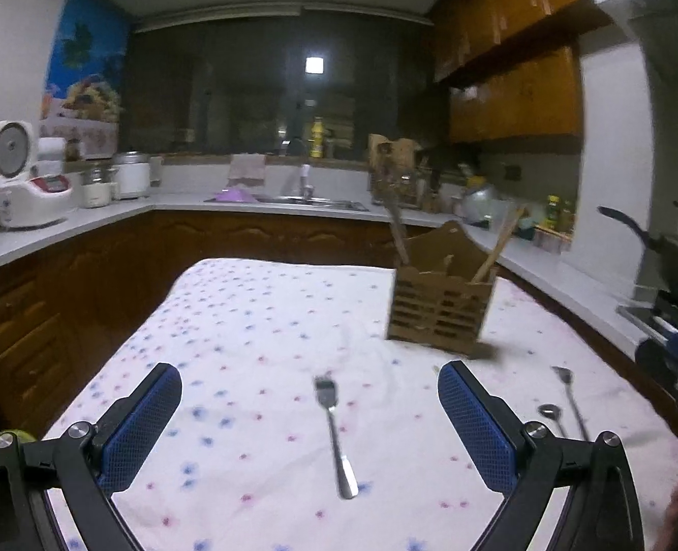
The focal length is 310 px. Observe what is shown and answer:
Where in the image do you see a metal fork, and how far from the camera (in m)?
[335,431], 0.279 m

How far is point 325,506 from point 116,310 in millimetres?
1306

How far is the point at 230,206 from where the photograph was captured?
1.358 metres

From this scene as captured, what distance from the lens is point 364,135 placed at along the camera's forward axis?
77.18 inches

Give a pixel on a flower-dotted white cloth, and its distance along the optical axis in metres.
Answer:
(251,337), 0.421 metres

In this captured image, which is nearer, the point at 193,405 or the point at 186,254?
the point at 193,405

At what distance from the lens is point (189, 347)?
1.223 feet

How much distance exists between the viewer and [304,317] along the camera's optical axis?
0.501 meters

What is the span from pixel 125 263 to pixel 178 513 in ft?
4.314

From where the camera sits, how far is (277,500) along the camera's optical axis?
7.67 inches

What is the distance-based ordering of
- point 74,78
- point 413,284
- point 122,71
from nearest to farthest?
point 413,284
point 74,78
point 122,71

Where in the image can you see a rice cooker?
[20,177]

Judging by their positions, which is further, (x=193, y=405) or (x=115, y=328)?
(x=115, y=328)

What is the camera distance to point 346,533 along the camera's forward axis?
0.173 meters

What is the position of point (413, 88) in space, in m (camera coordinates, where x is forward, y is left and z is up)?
(1.883, -0.558, 1.305)

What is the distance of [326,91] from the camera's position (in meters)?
1.872

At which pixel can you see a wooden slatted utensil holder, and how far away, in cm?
(441,304), 42.7 cm

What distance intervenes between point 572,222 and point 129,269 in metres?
1.982

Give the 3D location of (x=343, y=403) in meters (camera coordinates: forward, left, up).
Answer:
(0.321, -0.007, -0.138)

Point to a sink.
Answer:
[302,202]

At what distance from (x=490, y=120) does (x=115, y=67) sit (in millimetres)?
2483

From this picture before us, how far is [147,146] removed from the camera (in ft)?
6.091
